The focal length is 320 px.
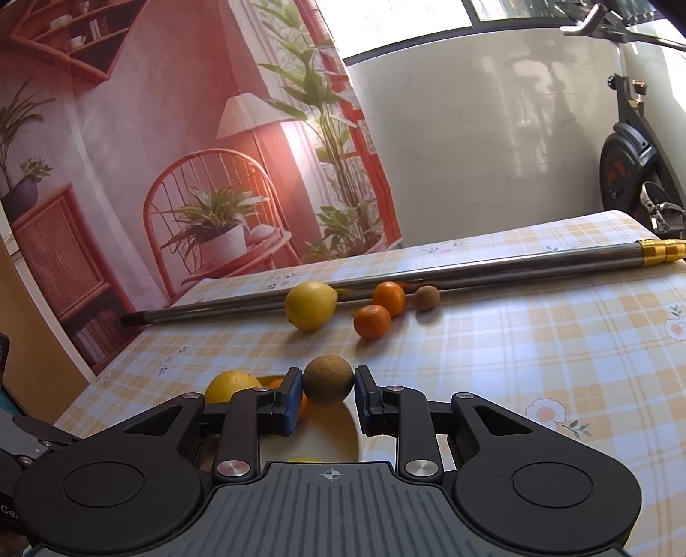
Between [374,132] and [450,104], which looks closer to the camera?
[450,104]

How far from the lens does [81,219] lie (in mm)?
611

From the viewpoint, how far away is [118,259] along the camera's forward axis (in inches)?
27.50

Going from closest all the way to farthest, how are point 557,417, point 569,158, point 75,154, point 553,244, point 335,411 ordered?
1. point 557,417
2. point 335,411
3. point 553,244
4. point 75,154
5. point 569,158

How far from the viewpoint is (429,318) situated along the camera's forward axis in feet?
1.058

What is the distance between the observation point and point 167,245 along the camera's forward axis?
78.2cm

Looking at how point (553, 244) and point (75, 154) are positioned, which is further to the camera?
point (75, 154)

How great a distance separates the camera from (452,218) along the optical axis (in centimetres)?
133.2

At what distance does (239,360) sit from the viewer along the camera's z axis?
381mm

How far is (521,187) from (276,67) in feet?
3.566

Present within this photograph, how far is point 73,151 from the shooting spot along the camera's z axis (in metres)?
0.554

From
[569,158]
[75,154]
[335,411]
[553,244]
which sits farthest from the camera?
[569,158]

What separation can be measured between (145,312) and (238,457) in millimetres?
672

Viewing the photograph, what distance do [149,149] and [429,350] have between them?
0.830 metres

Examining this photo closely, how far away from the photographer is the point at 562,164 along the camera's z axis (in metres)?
1.015

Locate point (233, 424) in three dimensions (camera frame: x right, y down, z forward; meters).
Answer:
(-0.024, 0.032, 0.076)

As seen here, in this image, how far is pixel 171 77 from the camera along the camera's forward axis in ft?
2.166

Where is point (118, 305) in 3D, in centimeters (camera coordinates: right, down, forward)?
(-55.4, 1.3, 71.4)

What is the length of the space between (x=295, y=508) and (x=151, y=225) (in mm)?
866

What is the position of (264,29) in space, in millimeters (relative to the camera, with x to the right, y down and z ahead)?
(-217, -921, 778)

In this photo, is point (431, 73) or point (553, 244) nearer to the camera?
point (553, 244)

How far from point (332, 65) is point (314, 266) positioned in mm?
908

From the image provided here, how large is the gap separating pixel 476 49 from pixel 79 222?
1.510 m
